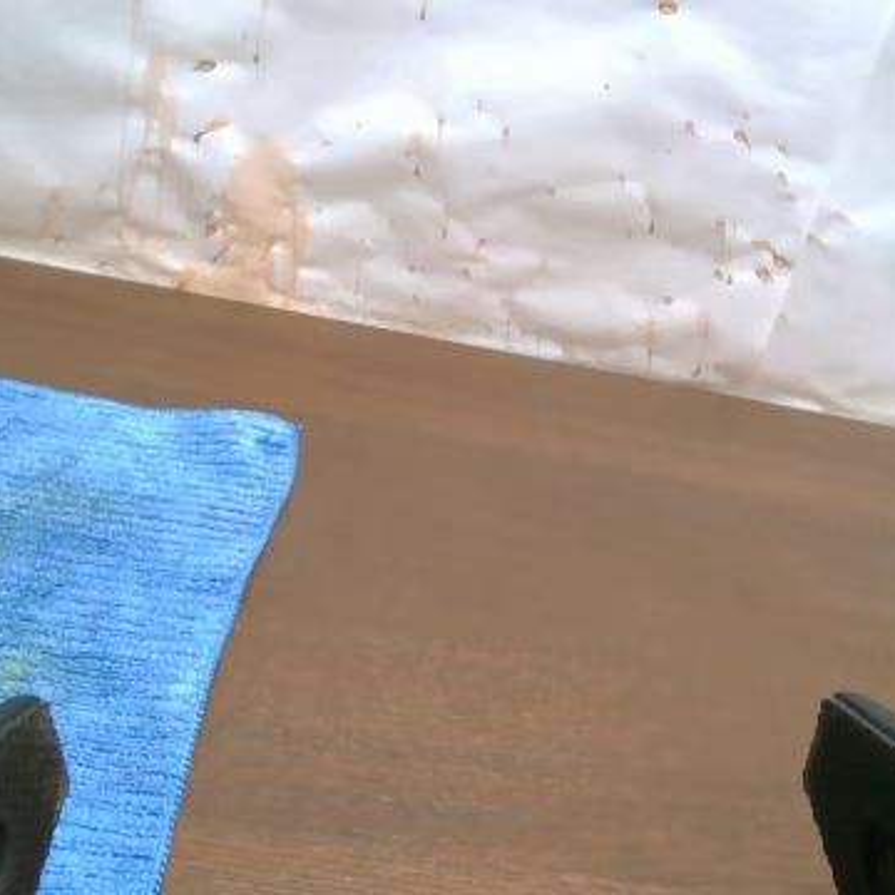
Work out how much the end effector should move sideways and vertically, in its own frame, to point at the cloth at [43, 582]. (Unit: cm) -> 16.4 cm to the left; 11.9 cm down
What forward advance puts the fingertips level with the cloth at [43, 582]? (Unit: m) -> 0.187 m
